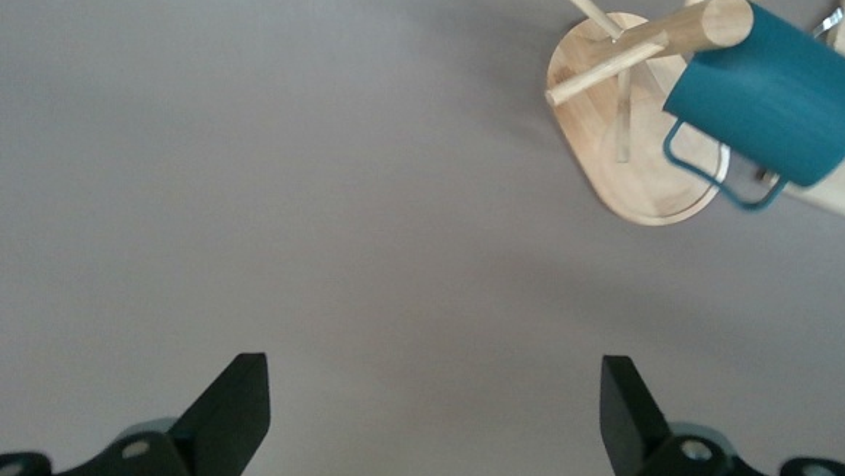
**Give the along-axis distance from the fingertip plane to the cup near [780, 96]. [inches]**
5.3 inches

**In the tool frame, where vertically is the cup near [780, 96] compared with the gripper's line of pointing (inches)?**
up: 3.6 inches

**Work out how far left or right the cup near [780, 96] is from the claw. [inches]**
right: 6.7 inches

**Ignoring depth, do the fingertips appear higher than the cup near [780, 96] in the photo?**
no

